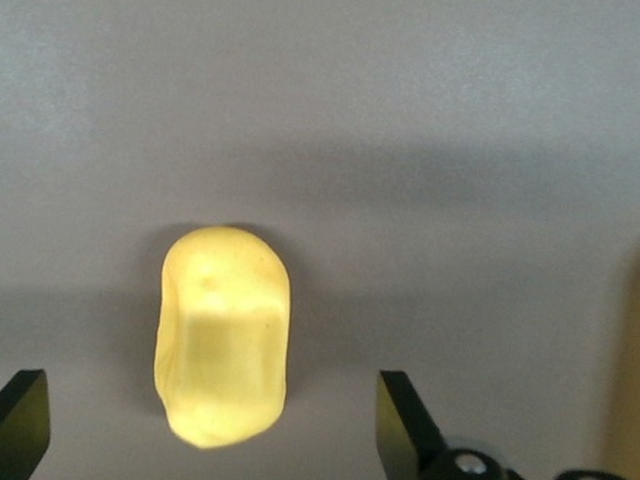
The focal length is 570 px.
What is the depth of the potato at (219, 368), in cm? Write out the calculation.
Physical span ≈ 8.3 cm
Edge pixels: (215, 446), (228, 227)
Span in the image = √((228 - 215)² + (446 - 227)²) = 219 px
Depth = focal length · physical span / span in the image = 570 · 8.3 / 219 = 21.6 cm
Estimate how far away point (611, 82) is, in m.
0.26
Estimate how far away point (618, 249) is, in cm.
26.5
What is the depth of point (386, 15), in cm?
25.0
